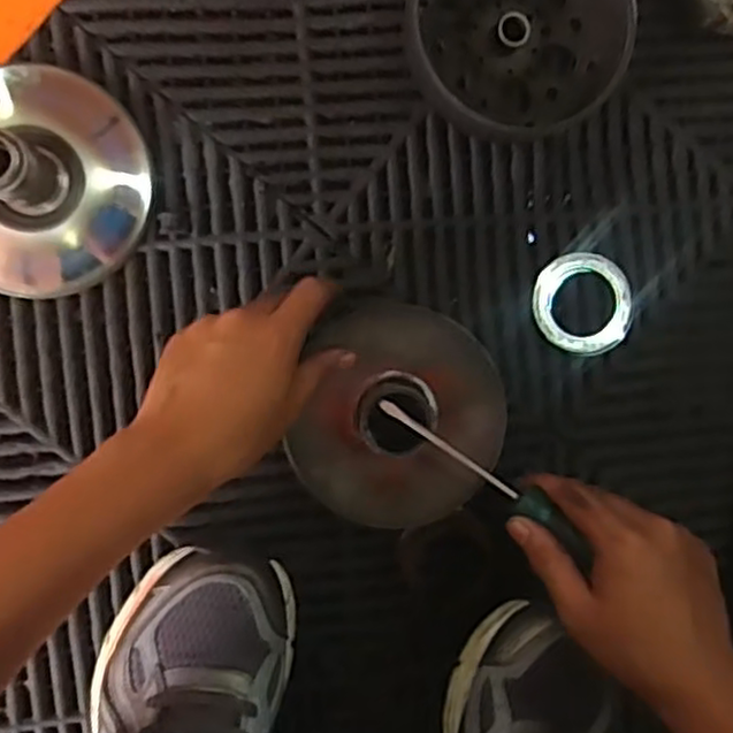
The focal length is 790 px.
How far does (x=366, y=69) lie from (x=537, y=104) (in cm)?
10.9

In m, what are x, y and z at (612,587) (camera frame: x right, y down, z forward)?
(0.125, 0.112, 0.400)

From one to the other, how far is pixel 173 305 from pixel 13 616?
205 mm

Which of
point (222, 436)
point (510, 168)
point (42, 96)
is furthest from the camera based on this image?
point (510, 168)

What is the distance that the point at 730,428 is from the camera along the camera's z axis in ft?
1.696

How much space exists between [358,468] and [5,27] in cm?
33.5

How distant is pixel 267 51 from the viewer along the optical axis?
48.2 centimetres

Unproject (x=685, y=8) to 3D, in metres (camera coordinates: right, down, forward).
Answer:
(0.201, -0.226, 0.487)

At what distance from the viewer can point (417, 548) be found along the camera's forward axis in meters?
0.501

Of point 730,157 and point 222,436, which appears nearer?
point 222,436

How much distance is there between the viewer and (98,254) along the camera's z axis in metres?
0.474

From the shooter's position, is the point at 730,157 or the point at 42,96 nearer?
the point at 42,96

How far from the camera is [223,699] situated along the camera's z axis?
1.427 ft

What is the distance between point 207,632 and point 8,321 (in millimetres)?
217

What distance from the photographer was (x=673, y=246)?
50.6cm

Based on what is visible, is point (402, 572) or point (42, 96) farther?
point (402, 572)

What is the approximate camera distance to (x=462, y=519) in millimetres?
495

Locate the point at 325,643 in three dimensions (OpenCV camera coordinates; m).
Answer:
(-0.026, 0.175, 0.504)

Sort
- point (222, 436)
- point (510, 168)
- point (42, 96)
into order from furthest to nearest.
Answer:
point (510, 168)
point (42, 96)
point (222, 436)

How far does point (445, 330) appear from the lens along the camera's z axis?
48.1 cm

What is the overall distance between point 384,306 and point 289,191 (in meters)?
0.092

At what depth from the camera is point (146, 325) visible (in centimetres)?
49.0
